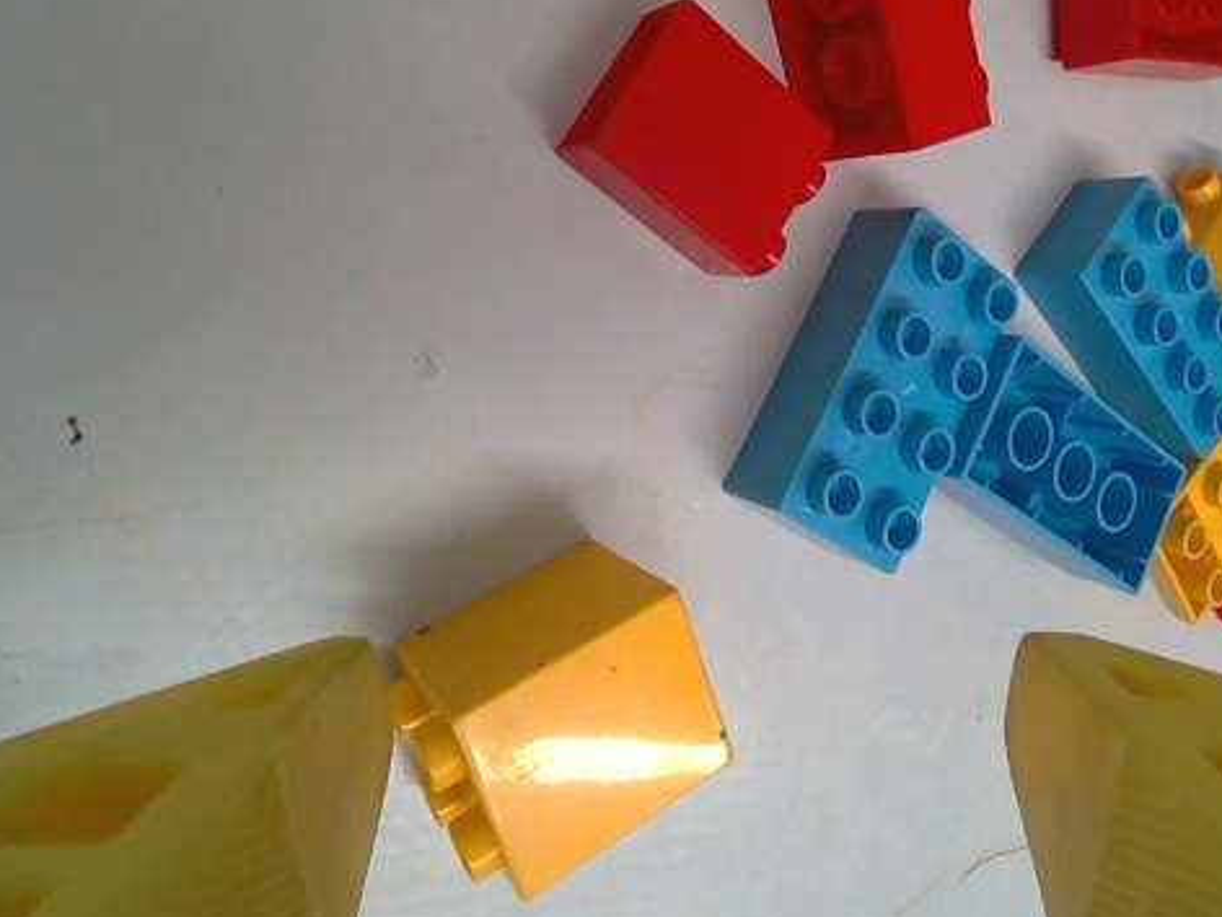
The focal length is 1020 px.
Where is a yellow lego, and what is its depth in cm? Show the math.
Location: (563, 713)
Endpoints: (425, 792), (696, 645)
Apparent span = √((696 − 425)² + (792 − 645)²) = 308 px
Actual span ≈ 4.4 cm
Distance from the camera = focal length × actual span / apparent span = 1020 × 4.4 / 308 = 14.6 cm
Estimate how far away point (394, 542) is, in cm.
16.4
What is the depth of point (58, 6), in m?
0.14
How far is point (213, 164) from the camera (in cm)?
14.8
